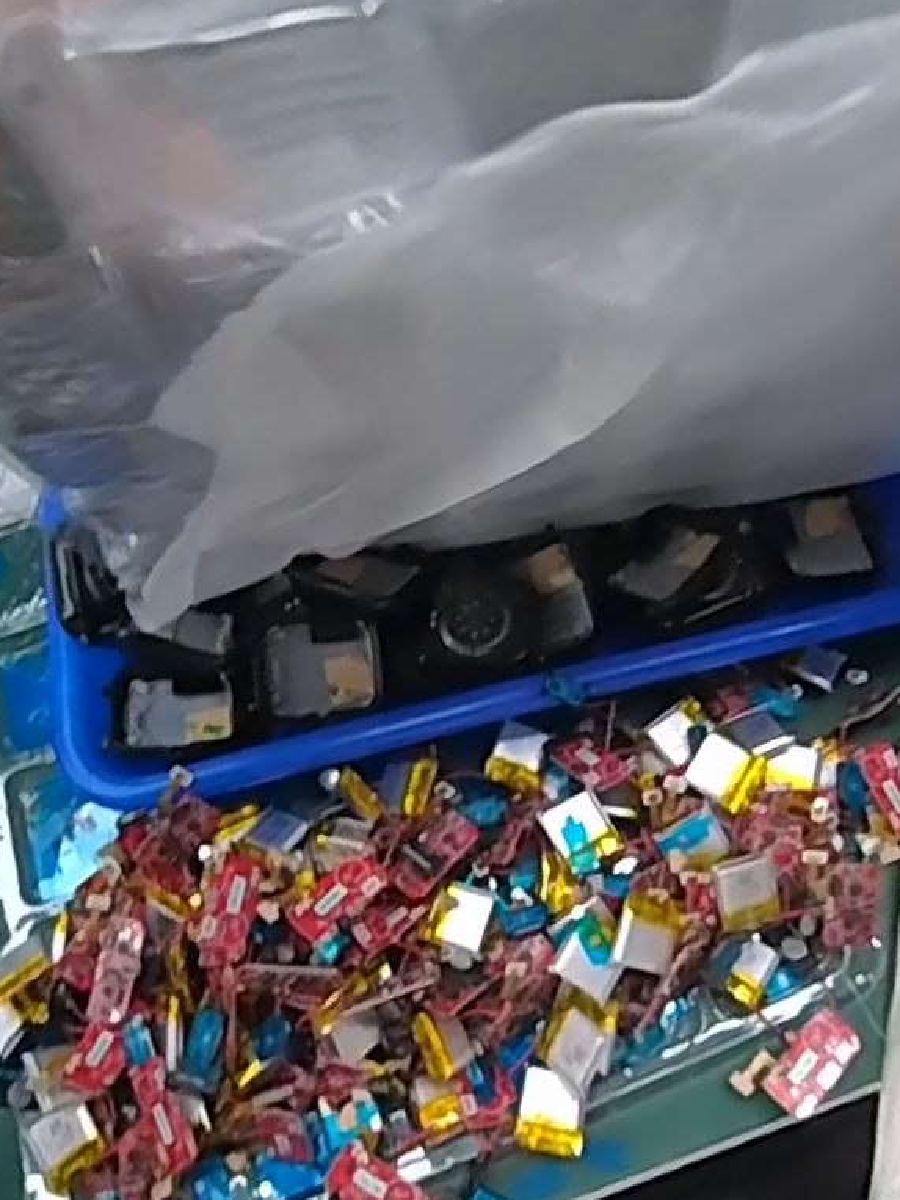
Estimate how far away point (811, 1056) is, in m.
0.297
